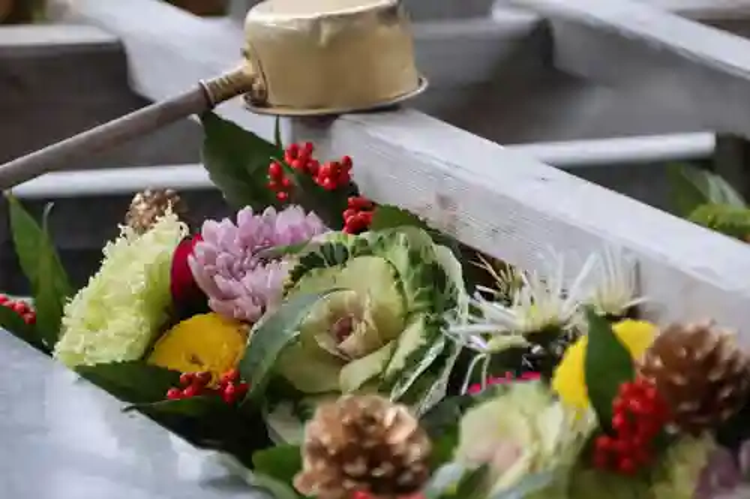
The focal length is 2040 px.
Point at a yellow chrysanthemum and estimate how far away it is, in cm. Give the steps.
Location: (122, 298)
Opposite edges: (75, 366), (176, 216)
Apparent size = √((176 - 75)² + (366 - 216)²) = 181 px
True size ≈ 12.1 cm
Depth = focal length × true size / apparent size = 2040 × 12.1 / 181 = 136.4 cm
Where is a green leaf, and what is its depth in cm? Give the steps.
Location: (41, 270)
Opposite edges: (14, 197), (56, 342)
Apparent size = √((56 - 14)² + (342 - 197)²) = 151 px
True size ≈ 10.8 cm
Depth = focal length × true size / apparent size = 2040 × 10.8 / 151 = 145.9 cm
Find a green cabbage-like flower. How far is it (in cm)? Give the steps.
Location: (374, 315)
Opposite edges: (303, 393), (435, 245)
Apparent size = √((435 - 303)² + (393 - 245)²) = 198 px
True size ≈ 12.6 cm
Depth = focal length × true size / apparent size = 2040 × 12.6 / 198 = 129.8 cm
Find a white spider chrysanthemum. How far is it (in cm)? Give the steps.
Location: (524, 309)
Opposite edges: (458, 340), (596, 261)
Apparent size = √((596 - 458)² + (340 - 261)²) = 159 px
True size ≈ 9.6 cm
Depth = focal length × true size / apparent size = 2040 × 9.6 / 159 = 123.2 cm
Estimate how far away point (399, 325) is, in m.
1.29
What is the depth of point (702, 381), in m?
1.13
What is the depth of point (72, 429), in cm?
119.9
